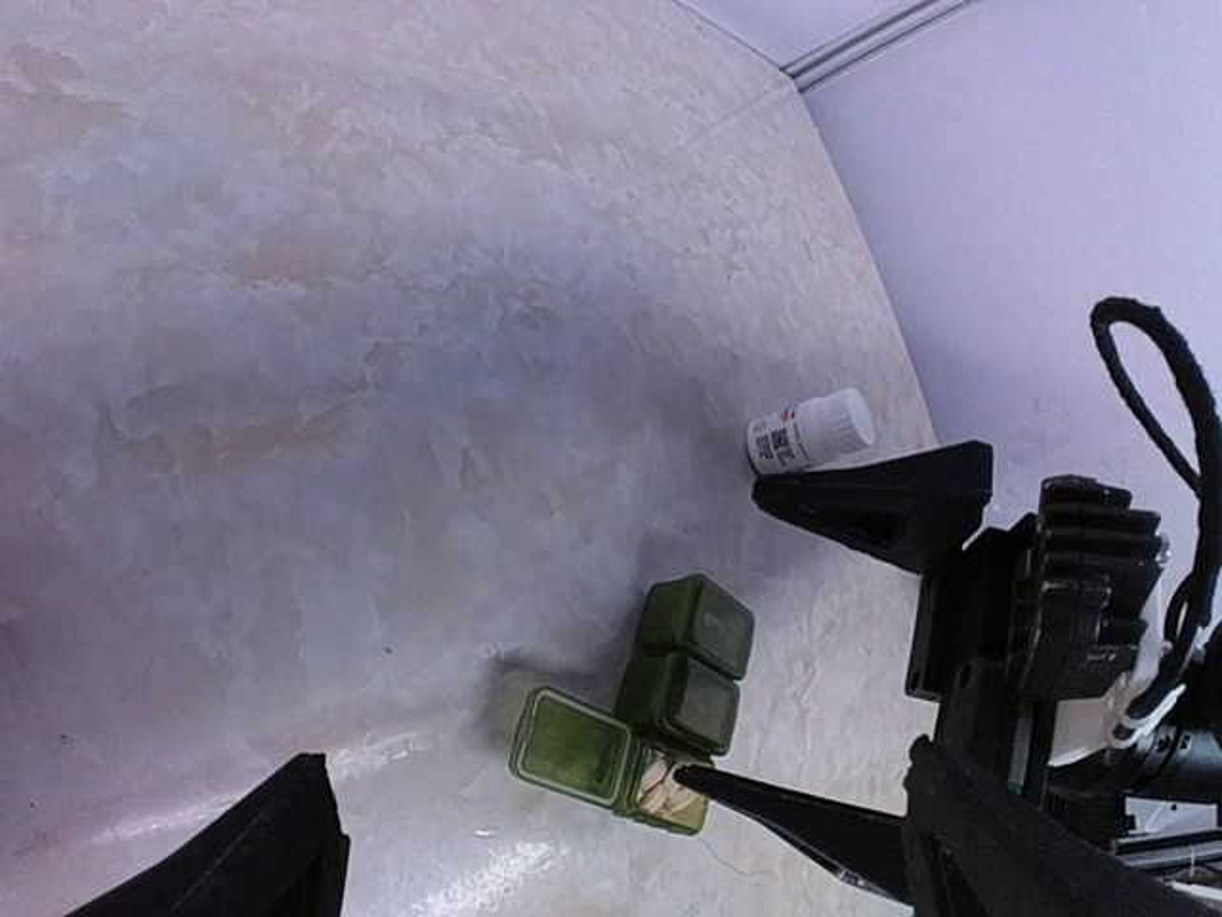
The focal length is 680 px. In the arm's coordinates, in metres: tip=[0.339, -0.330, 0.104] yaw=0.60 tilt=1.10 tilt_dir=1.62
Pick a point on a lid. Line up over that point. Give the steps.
Lid: pixel (569, 749)
Where the gripper would land: (358, 761)
Offset right in the picture ≈ 0.060 m
Offset up in the picture ≈ 0.005 m
Picture right, in the arm's axes = (cos(yaw), sin(yaw)) = (cos(0.60), sin(0.60)) = (0.825, 0.565)
Picture up, in the arm's axes = (-sin(yaw), cos(yaw)) = (-0.565, 0.825)
Move = offset right * picture right + offset up * picture up = 0.060 * (0.825, 0.565) + 0.005 * (-0.565, 0.825) = (0.047, 0.038) m
Goal = tip + move = (0.339, -0.330) + (0.047, 0.038) = (0.386, -0.292) m
Distance to move = sqrt(0.047^2 + 0.038^2) = 0.060 m
Already lined up (within 0.02 m)? 0.060 >= 0.02, so no
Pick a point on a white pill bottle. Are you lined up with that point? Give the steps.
White pill bottle: pixel (816, 430)
Where the gripper would land: (358, 761)
Offset right in the picture ≈ 0.190 m
Offset up in the picture ≈ 0.141 m
Picture right, in the arm's axes = (cos(yaw), sin(yaw)) = (cos(0.60), sin(0.60)) = (0.825, 0.565)
Picture up, in the arm's axes = (-sin(yaw), cos(yaw)) = (-0.565, 0.825)
Move = offset right * picture right + offset up * picture up = 0.190 * (0.825, 0.565) + 0.141 * (-0.565, 0.825) = (0.077, 0.224) m
Goal = tip + move = (0.339, -0.330) + (0.077, 0.224) = (0.416, -0.106) m
Distance to move = sqrt(0.077^2 + 0.224^2) = 0.237 m
Lined up (within 0.02 m)? 0.237 >= 0.02, so no
